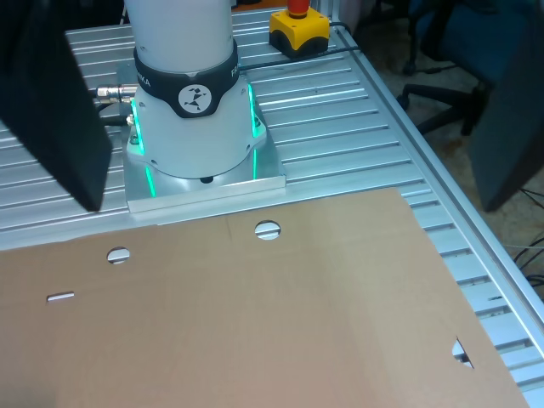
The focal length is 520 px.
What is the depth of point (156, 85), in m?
0.537
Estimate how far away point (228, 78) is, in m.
0.553
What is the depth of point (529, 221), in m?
1.750
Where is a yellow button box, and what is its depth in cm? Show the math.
Position in the image: (299, 30)
Endpoints: (269, 29), (329, 29)
Size in the image = 329 - 269 = 60 px
Actual size ≈ 10.5 cm
Depth = focal length · actual size / size in the image = 520 · 10.5 / 60 = 91.0 cm
